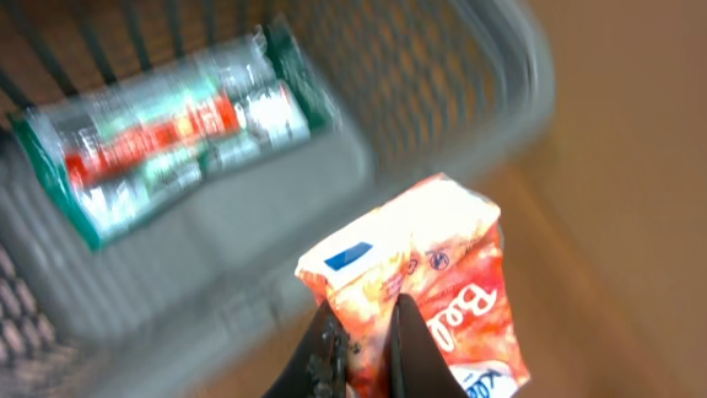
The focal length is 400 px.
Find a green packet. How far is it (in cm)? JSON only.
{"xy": [285, 111], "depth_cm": 46.0}
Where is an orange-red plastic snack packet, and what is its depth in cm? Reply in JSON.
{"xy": [419, 249], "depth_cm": 9.1}
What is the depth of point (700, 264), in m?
0.472
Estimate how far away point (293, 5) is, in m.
0.460
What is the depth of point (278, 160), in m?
0.454
